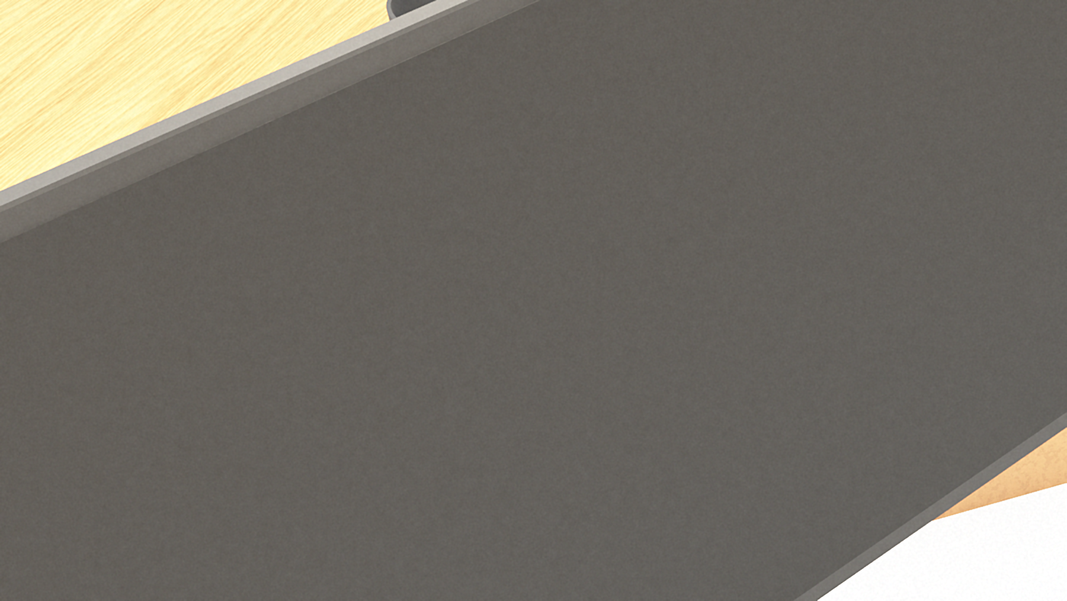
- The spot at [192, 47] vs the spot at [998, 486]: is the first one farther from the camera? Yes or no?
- Yes.
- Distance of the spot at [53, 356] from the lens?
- Approximately 53.4 centimeters.
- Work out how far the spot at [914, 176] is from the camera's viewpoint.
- Approximately 76.1 centimeters.
